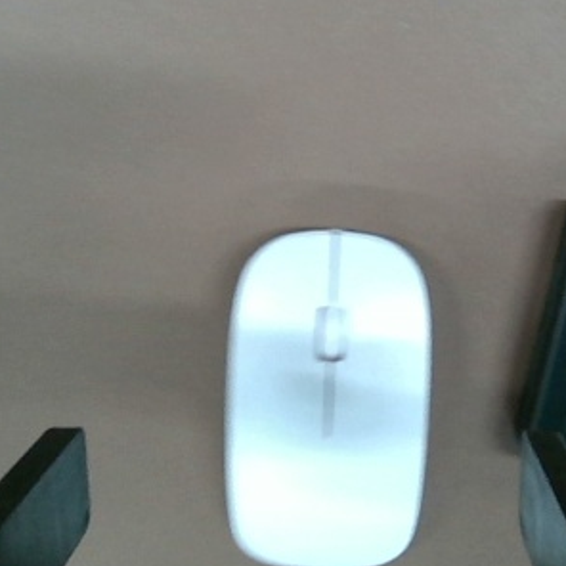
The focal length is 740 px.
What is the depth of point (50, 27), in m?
0.208
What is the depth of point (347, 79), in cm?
21.1
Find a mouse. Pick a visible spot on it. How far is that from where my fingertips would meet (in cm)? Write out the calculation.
Where the fingertips would meet: pixel (305, 485), depth ≈ 16.4 cm
Mouse: pixel (331, 310), depth ≈ 20.5 cm
Forward = object depth - fingertip depth = 20.5 - 16.4 = 4.1 cm
Right of the fingertips ≈ 0.5 cm
Down from the fingertips ≈ -3.3 cm
Distance = √(forward² + right² + down²) = √(4.1² + 0.5² + (-3.3)²) = 5.3 cm
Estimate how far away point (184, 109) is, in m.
0.213
